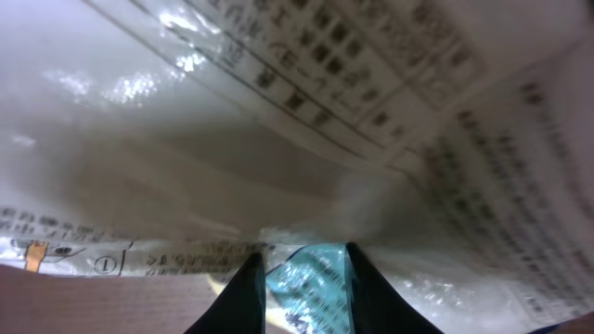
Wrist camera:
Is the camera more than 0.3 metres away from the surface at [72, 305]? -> no
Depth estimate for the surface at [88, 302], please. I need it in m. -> 0.117 metres
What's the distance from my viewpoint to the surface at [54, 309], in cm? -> 11.8 centimetres
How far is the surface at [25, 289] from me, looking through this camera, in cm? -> 11.3 centimetres
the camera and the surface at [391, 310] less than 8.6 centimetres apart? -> yes
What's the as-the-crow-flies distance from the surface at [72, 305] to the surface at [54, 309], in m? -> 0.008 metres
